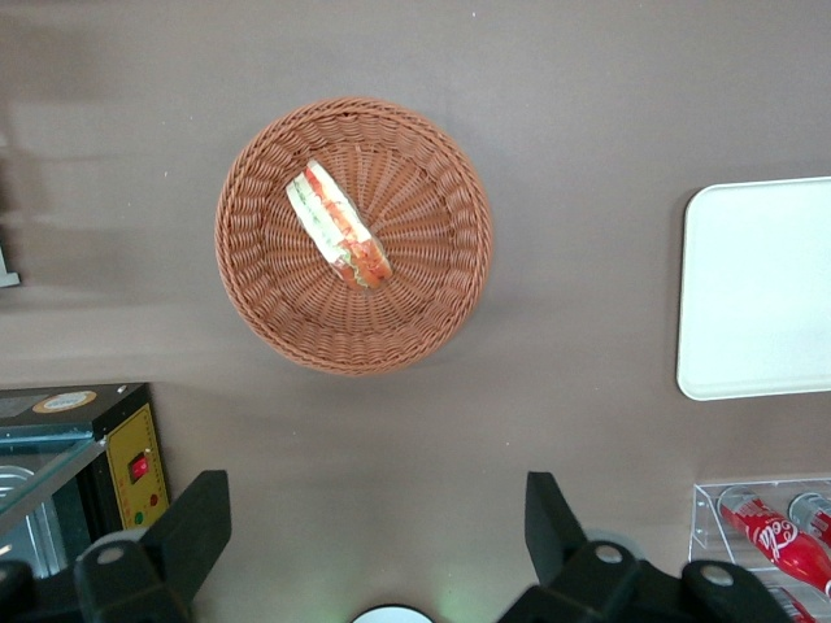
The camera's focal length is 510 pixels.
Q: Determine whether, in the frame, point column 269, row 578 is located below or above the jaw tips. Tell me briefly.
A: Point column 269, row 578 appears below the jaw tips in the frame.
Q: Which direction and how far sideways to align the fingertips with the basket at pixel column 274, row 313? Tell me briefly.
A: Around 15.0 cm to the left.
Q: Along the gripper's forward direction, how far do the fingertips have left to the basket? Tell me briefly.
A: Approx. 41.6 cm.
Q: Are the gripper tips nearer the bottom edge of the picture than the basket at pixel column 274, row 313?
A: Yes.
